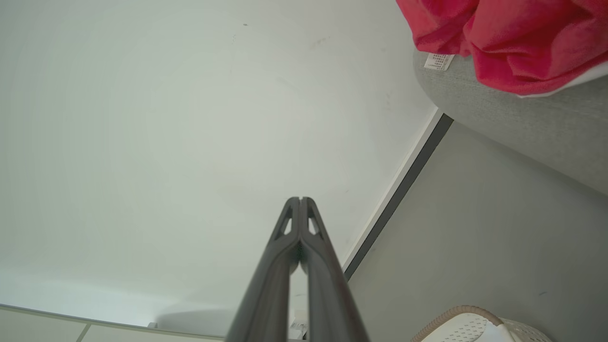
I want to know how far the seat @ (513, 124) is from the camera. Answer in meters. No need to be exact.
0.21
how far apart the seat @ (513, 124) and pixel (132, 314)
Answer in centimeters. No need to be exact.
134
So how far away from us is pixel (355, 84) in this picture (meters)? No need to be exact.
0.57
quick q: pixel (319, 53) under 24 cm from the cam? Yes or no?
No.
